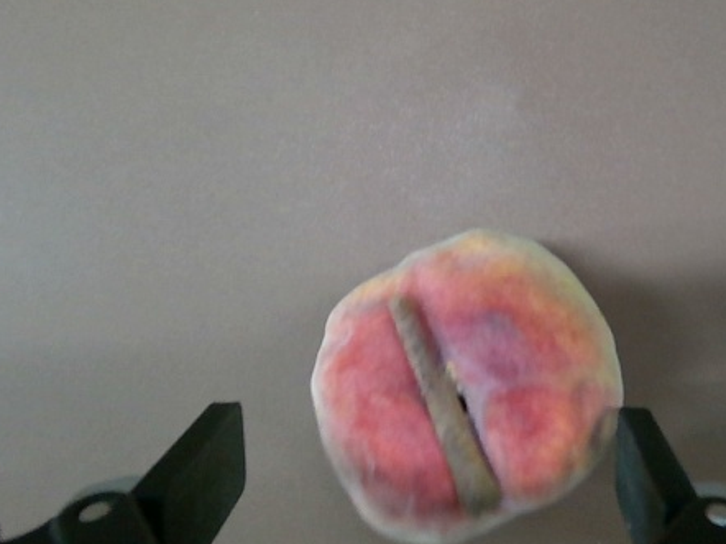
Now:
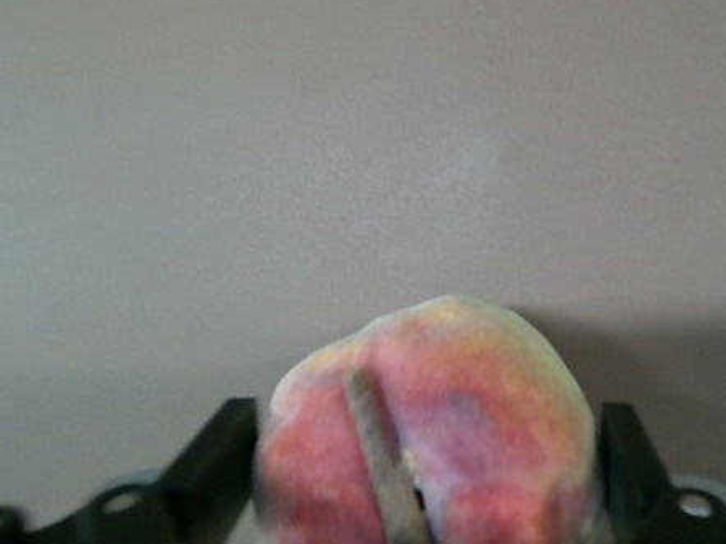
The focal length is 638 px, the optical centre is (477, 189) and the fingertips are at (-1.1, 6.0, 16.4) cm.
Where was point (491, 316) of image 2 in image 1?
[516, 245]
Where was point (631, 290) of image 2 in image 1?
[642, 219]
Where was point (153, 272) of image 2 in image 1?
[202, 223]
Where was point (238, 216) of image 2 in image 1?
[278, 168]
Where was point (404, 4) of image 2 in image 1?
out of view
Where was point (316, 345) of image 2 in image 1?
[358, 281]
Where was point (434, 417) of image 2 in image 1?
[471, 332]
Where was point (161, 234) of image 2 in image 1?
[207, 188]
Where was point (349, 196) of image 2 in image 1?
[378, 145]
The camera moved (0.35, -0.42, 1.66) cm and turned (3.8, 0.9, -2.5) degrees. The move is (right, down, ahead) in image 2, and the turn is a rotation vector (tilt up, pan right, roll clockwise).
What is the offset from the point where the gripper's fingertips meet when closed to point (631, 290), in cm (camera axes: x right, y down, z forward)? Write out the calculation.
Same point in image 1: (642, 219)
Lens distortion: small
Without the rotation = (642, 219) rotated by (-3.8, -0.9, 2.5) degrees = (630, 268)
Parallax in y = 268 − 290 = -22 px
Pixels from centre = 268 − 189 = 79 px
Depth = (focal length × move down − pixels from centre × move ahead) ÷ parallax = (638 × (-0.42) − 79 × 1.66) ÷ (-22) = (-267.96 − 131.14) ÷ (-22) = -399.1 ÷ (-22) = 18.1 cm
Right of the camera = (x − centre x) × depth ÷ focal length = (631 − 477) × 18.1 ÷ 638 = 4.4 cm
Down from the camera = (y − centre y) × depth ÷ focal length = (290 − 189) × 18.1 ÷ 638 = 2.9 cm
From the fingertips = (right, down, depth) − fingertips = (4.4, 2.9, 18.1) − (-1.1, 6.0, 16.4) = (5.5, -3.1, 1.7) cm
Between the fingers? no
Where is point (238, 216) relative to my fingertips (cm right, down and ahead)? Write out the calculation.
Same point in image 1: (278, 168)
Lens distortion: small
Without the rotation = (278, 168) rotated by (-3.8, -0.9, 2.5) degrees = (267, 201)
Parallax in x = 267 − 238 = 29 px
Pixels from centre = 267 − 477 = -210 px
Depth = (focal length × move right − pixels from centre × move ahead) ÷ parallax = (638 × 0.35 − (-210) × 1.66) ÷ 29 = (223.3 − (-348.6)) ÷ 29 = 571.9 ÷ 29 = 19.7 cm
Right of the camera = (x − centre x) × depth ÷ focal length = (238 − 477) × 19.7 ÷ 638 = -7.4 cm
Down from the camera = (y − centre y) × depth ÷ focal length = (216 − 189) × 19.7 ÷ 638 = 0.8 cm
From the fingertips = (right, down, depth) − fingertips = (-7.4, 0.8, 19.7) − (-1.1, 6.0, 16.4) = (-6.3, -5.2, 3.3) cm
Between the fingers? no
